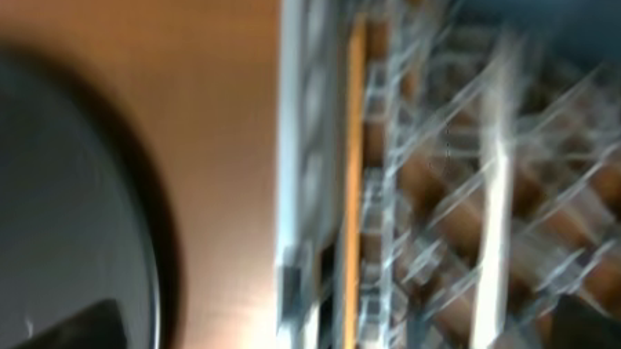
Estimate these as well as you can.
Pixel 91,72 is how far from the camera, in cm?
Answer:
about 31.0 centimetres
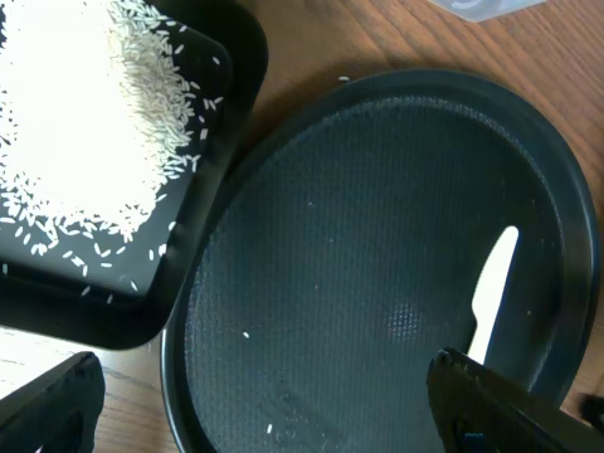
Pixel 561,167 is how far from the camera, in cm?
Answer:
about 34.9 centimetres
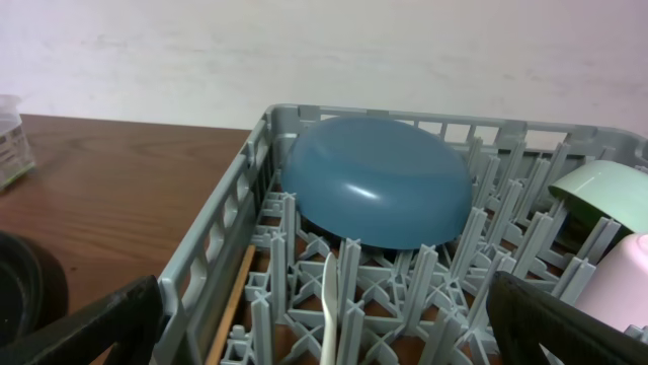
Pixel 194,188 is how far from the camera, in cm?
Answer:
about 44.1 centimetres
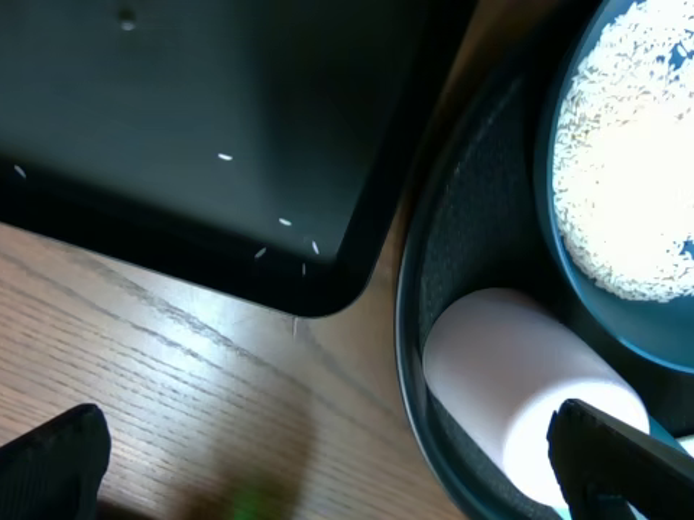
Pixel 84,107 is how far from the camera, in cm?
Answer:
about 20.8 centimetres
